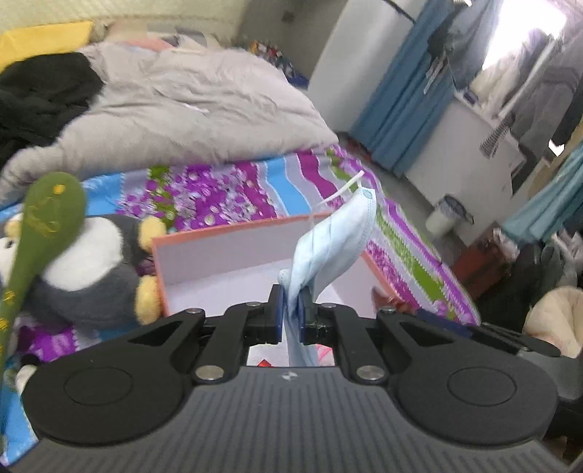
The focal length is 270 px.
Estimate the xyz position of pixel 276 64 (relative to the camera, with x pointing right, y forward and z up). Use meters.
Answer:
(-0.107, 1.606, 1.118)

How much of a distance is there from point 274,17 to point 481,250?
6.812ft

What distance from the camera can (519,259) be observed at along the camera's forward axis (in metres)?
1.201

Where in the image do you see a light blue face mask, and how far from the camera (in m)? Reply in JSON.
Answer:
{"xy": [335, 240], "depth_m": 0.164}

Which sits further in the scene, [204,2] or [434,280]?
[204,2]

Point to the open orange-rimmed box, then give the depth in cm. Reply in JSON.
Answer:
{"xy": [219, 251], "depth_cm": 39.2}

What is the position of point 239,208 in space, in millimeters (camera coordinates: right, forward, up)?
(-107, 551, 43)

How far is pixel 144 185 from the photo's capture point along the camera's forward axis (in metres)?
0.489

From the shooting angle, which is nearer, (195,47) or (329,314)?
(329,314)

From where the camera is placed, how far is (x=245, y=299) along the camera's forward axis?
428mm

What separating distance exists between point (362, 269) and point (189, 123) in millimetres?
466

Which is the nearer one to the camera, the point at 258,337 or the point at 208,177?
the point at 258,337

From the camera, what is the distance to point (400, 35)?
1.643 metres

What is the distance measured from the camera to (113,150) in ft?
1.409

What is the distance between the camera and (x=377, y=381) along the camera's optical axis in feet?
0.183

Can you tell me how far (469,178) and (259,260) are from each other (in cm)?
205.8

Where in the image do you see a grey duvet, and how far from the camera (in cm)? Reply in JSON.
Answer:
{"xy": [190, 109], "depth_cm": 60.0}

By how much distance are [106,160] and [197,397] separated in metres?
0.530

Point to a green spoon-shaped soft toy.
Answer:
(44, 226)

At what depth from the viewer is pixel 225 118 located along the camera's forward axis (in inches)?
26.00

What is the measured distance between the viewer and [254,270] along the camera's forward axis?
1.543ft

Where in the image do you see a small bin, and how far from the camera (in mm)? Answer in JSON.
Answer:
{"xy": [448, 215], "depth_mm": 1815}
